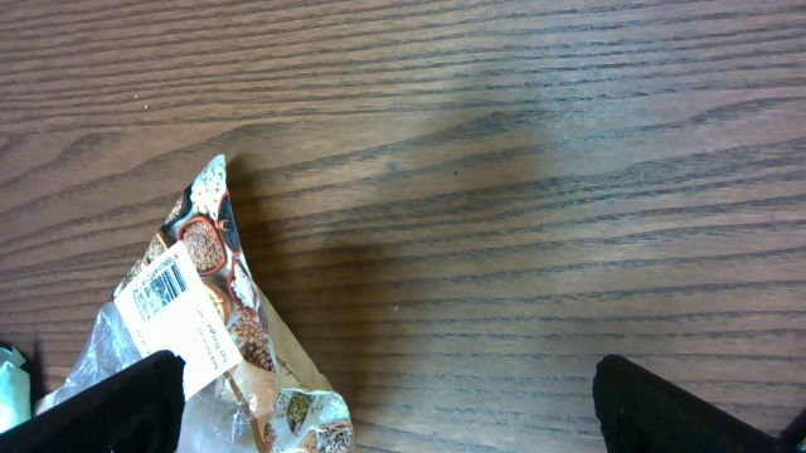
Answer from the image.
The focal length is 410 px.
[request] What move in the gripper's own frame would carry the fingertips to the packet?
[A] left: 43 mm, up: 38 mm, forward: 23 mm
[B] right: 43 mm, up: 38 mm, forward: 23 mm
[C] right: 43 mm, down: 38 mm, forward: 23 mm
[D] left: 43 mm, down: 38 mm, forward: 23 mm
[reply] D
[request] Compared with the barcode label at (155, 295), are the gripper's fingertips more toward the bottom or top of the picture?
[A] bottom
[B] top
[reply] A
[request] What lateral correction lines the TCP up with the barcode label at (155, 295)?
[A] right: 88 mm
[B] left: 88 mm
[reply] B
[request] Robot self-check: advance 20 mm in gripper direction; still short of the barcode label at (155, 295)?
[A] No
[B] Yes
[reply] B
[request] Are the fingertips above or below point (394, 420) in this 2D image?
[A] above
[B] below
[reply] A
